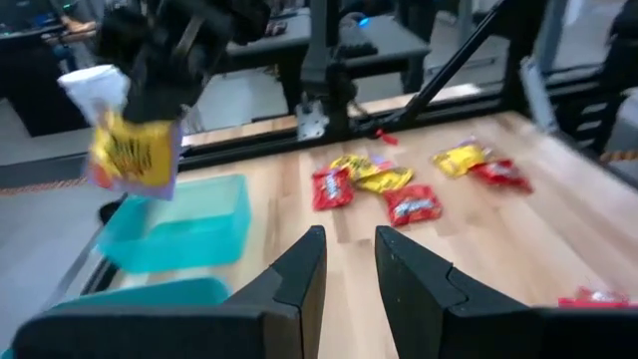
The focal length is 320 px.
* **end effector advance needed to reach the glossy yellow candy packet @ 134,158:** 18.2 centimeters
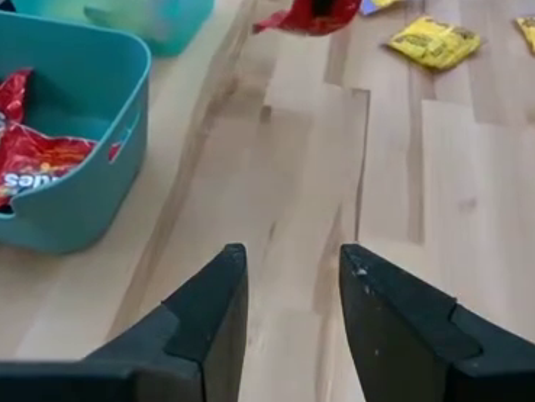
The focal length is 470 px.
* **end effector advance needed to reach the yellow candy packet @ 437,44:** 36.2 centimeters
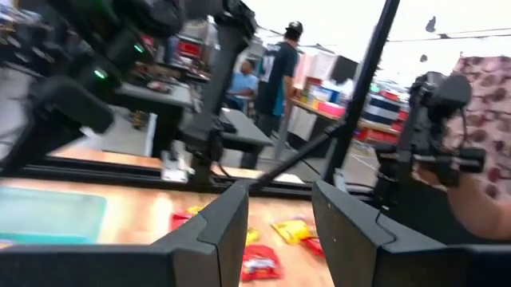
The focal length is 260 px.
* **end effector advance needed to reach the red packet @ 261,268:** 21.9 centimeters
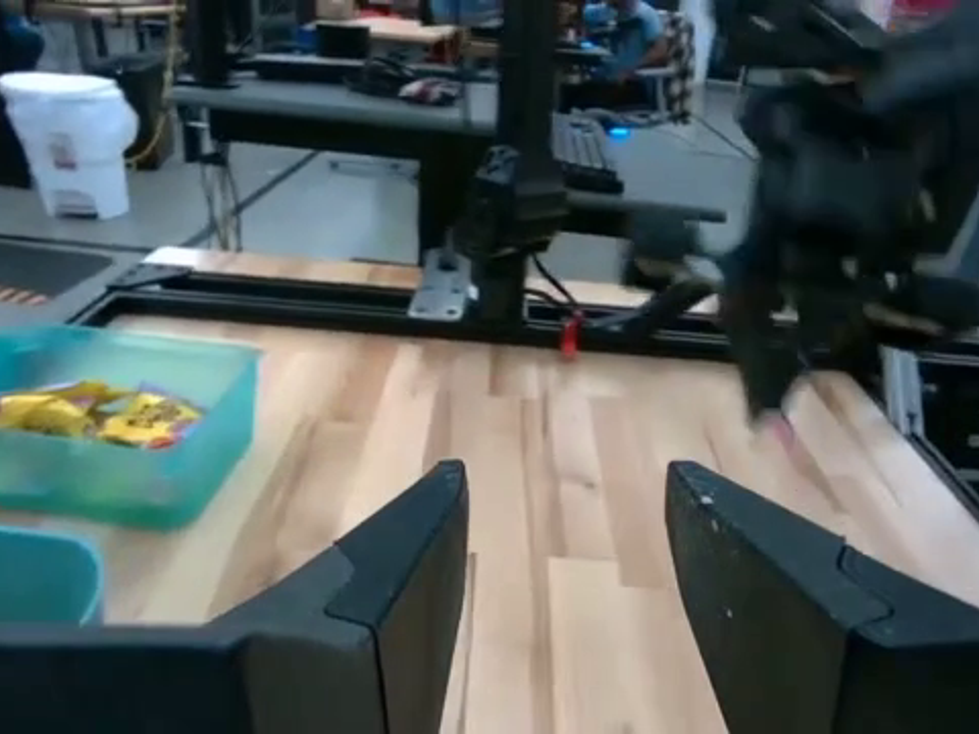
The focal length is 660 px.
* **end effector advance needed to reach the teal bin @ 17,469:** 24.2 centimeters
